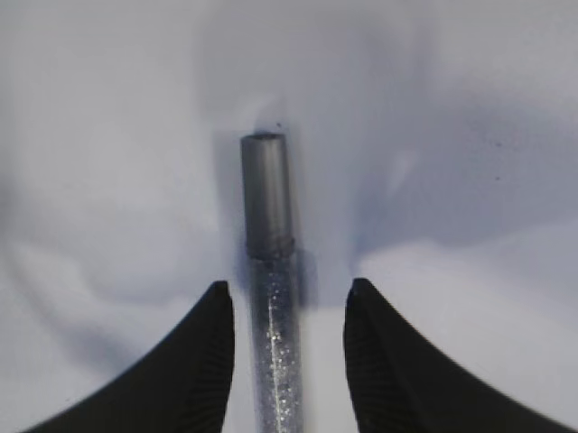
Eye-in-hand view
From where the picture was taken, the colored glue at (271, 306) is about 5.0 in away.
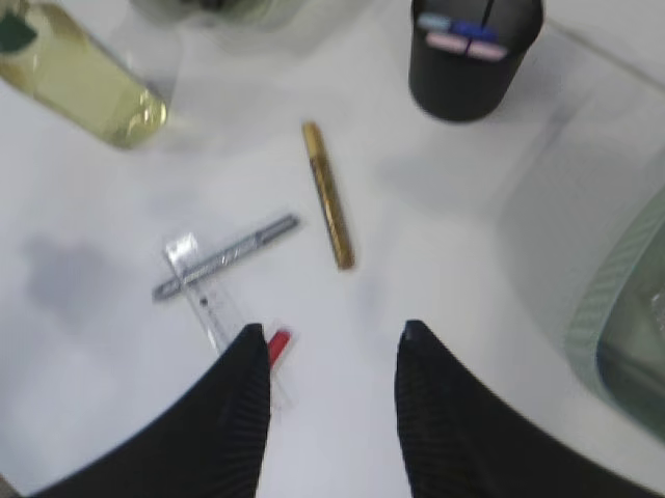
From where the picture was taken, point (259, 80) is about 17.4 in away.
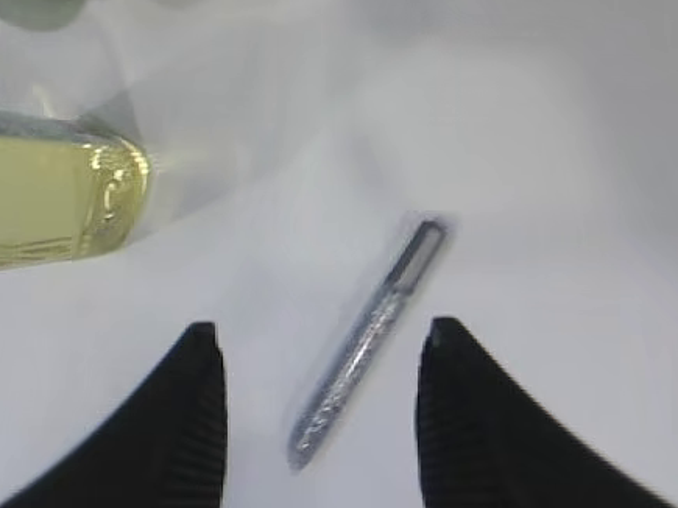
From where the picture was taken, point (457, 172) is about 13.3 in away.
